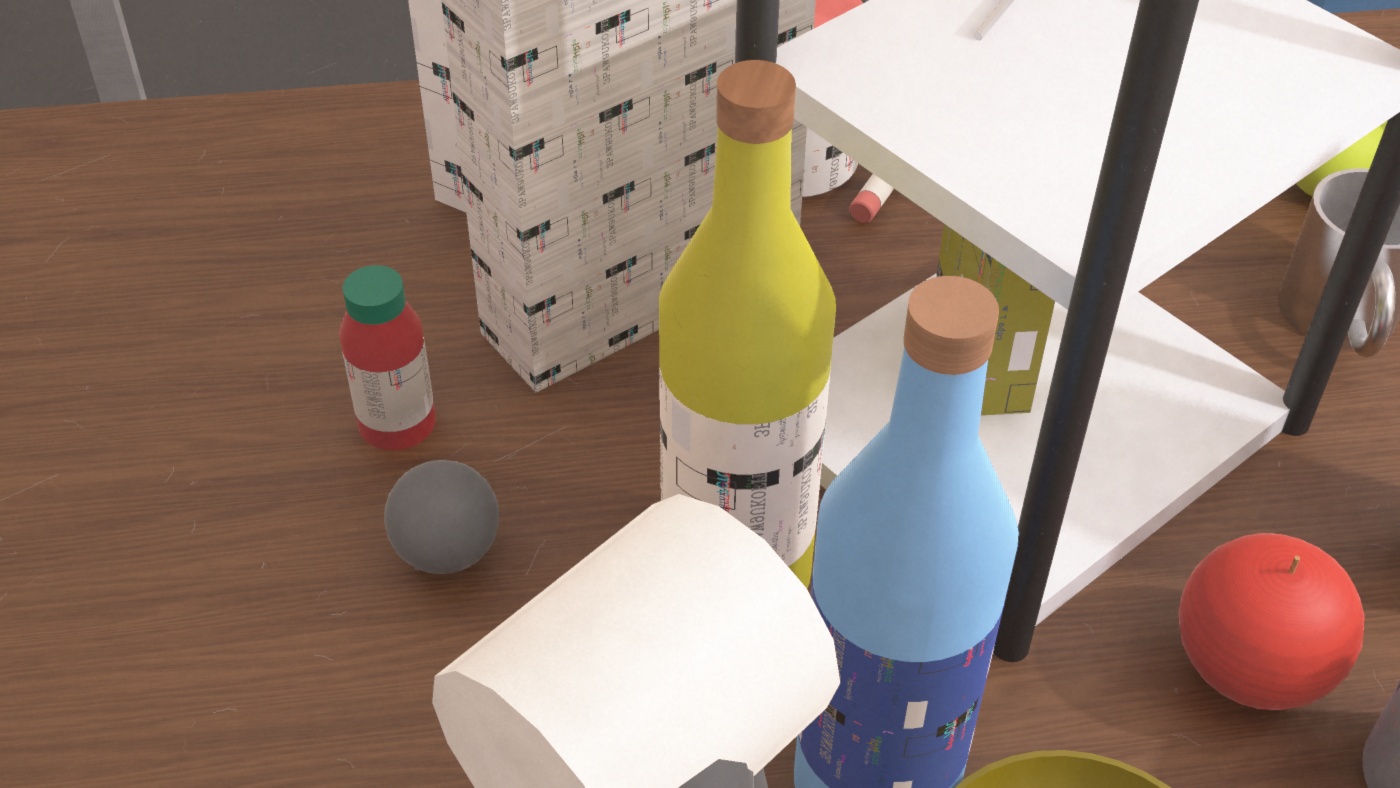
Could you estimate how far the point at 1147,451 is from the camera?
90.0 centimetres

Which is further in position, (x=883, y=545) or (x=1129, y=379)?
(x=1129, y=379)

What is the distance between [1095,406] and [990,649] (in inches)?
11.08

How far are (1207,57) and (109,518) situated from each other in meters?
0.588

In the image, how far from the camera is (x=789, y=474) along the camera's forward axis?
0.765 meters

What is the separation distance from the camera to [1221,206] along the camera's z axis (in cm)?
69.7

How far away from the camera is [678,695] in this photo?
14.72 inches

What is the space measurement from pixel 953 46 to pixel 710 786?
47.7 cm

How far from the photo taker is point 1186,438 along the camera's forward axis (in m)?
0.906

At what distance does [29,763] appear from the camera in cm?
78.6

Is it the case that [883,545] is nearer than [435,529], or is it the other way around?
[883,545]

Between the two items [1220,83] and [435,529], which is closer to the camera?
[1220,83]

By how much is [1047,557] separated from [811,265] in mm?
180

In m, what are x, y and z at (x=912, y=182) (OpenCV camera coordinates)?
(0.089, -0.089, 0.719)

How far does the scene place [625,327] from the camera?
37.86 inches

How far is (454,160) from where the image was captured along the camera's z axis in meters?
1.024

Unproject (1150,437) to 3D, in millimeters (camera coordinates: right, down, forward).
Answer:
(239, 23, 907)
